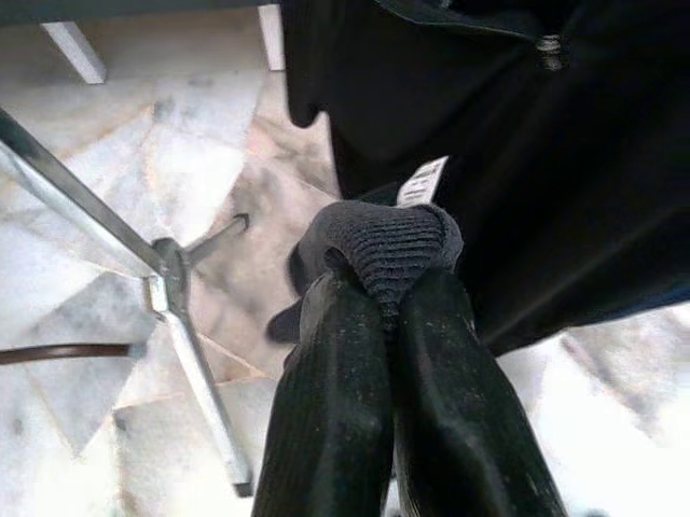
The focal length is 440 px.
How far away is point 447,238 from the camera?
81 mm

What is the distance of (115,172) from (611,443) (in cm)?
102.4

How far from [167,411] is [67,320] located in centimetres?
25.6

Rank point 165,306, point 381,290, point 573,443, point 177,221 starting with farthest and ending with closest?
point 177,221 > point 573,443 > point 165,306 > point 381,290

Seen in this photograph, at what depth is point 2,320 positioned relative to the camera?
2.538ft

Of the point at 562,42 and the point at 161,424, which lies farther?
the point at 161,424

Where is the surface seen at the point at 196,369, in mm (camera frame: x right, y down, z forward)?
(-170, 124, 492)

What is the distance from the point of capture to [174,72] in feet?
3.239

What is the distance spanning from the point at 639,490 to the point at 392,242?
814 mm

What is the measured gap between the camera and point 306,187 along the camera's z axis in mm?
870

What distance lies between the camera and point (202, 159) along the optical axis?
89.8cm

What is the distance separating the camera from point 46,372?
0.735m

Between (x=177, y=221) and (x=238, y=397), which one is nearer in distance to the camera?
(x=238, y=397)

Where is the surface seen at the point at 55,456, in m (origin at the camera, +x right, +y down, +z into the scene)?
(-0.458, 0.307, 0.683)

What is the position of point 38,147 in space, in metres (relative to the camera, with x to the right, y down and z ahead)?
(-0.208, -0.076, 0.293)

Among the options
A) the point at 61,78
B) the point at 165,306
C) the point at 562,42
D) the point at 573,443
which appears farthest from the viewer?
the point at 61,78

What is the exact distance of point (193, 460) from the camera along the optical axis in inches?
26.69

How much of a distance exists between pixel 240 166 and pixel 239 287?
0.259 metres

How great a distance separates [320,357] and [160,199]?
0.892 meters

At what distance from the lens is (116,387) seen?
2.371 ft

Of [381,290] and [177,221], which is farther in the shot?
[177,221]

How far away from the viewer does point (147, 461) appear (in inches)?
26.71

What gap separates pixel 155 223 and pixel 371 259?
858 millimetres
